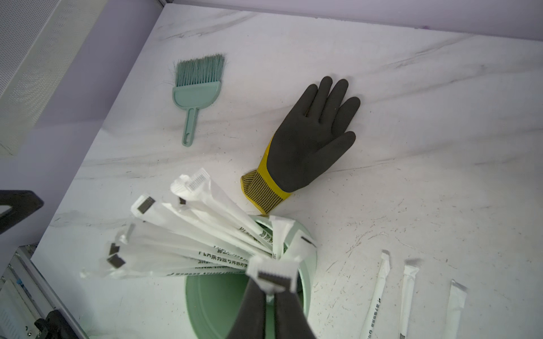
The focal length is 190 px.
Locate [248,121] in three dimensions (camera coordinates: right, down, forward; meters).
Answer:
(-0.038, -0.079, 0.366)

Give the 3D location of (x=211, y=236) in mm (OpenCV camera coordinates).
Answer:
(-41, 49, 140)

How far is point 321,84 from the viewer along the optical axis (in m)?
0.318

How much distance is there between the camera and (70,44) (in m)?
0.330

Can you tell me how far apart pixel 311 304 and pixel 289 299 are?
24.7 centimetres

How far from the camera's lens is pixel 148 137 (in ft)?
1.413

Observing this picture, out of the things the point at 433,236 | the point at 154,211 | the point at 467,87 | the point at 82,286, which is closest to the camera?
the point at 154,211

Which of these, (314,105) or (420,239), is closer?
(420,239)

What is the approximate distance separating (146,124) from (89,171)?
183 mm

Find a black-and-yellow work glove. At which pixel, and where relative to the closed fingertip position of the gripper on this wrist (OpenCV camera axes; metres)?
[311, 137], offset (0.068, -0.092, 0.207)

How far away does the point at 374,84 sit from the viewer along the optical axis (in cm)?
31.3

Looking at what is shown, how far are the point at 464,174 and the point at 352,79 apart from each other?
203 millimetres

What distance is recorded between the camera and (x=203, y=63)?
420 millimetres

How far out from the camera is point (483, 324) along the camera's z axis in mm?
217

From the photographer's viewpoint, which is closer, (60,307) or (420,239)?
(420,239)

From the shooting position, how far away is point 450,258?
238 millimetres

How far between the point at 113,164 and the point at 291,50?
46.3 cm

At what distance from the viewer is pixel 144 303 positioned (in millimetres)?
341

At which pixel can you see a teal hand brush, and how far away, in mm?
(195, 87), 414 mm
